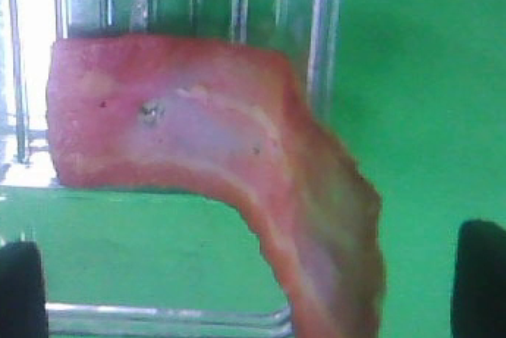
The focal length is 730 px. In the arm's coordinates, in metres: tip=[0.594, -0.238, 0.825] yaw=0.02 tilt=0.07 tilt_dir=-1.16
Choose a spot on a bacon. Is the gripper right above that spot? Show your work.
Bacon: pixel (206, 135)
Going straight down, the gripper lands at: (224, 112)
Offset right in the image ≈ -0.004 m
Offset up in the image ≈ -0.008 m
Image right, in the arm's axes = (cos(yaw), sin(yaw)) = (cos(0.02), sin(0.02)) = (1.000, 0.020)
Image up, in the arm's axes = (-sin(yaw), cos(yaw)) = (-0.020, 1.000)
Move = offset right * image right + offset up * image up = -0.004 * (1.000, 0.020) + (-0.008) * (-0.020, 1.000) = (-0.004, -0.008) m
New position = tip + move = (0.594, -0.238) + (-0.004, -0.008) = (0.590, -0.246) m
Length of the move = sqrt((-0.004)^2 + (-0.008)^2) = 0.009 m
Lined up (within 0.02 m)? 0.009 < 0.02, so yes
